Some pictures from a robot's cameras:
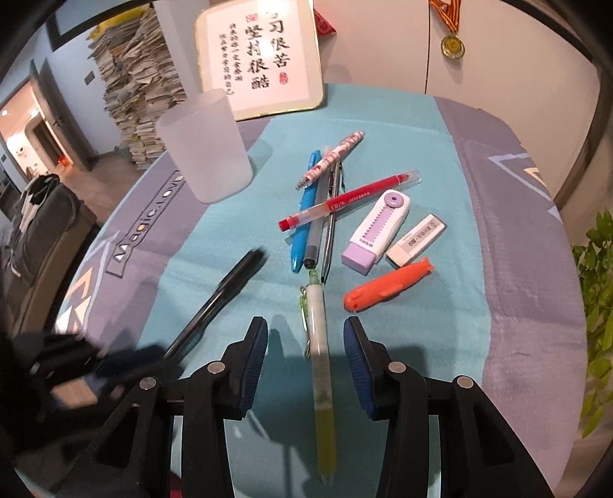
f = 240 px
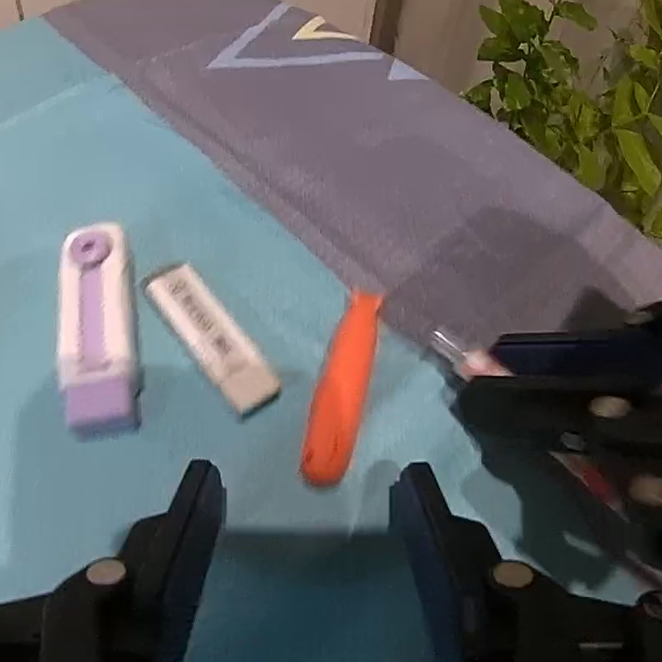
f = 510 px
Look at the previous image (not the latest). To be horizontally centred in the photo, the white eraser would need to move left.
